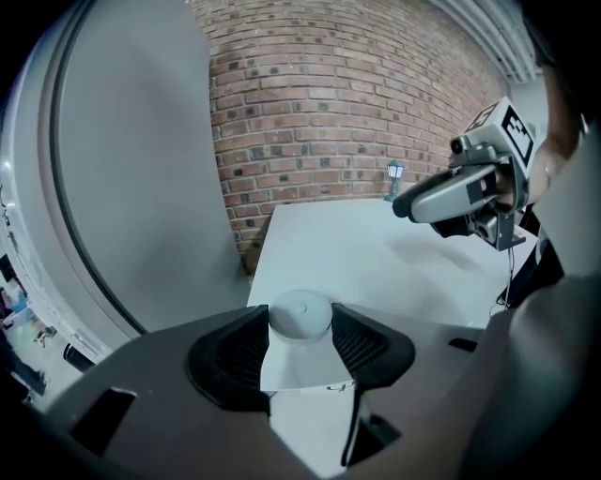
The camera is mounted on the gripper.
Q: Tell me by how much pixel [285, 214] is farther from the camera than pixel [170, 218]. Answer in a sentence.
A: I'd say 26.3 centimetres.
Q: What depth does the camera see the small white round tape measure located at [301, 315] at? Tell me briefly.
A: Approximately 9.7 centimetres.
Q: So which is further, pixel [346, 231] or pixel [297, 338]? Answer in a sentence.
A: My answer is pixel [346, 231].
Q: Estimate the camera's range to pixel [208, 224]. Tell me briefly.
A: Roughly 38.4 centimetres.
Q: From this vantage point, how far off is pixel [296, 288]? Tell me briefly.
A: Looks like 19.6 centimetres.
